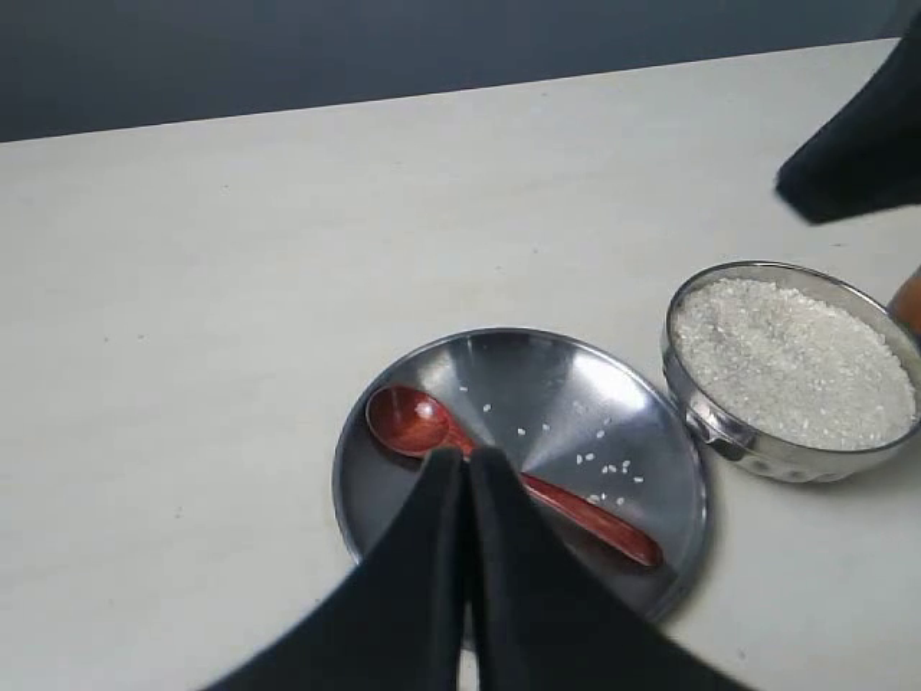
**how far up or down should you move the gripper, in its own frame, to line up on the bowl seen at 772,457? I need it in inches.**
down: 4.9 in

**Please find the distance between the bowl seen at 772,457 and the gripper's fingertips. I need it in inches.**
11.5 in

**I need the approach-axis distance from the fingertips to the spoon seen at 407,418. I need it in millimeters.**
265 mm

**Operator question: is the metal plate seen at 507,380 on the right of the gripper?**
yes

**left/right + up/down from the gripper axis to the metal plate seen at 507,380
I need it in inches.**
right: 1.1 in and down: 4.8 in

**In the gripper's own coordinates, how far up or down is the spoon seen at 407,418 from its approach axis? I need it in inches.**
down: 5.1 in

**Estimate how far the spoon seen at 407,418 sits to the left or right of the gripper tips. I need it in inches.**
left: 1.2 in

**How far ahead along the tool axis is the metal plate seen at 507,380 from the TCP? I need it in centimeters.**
29.8 cm

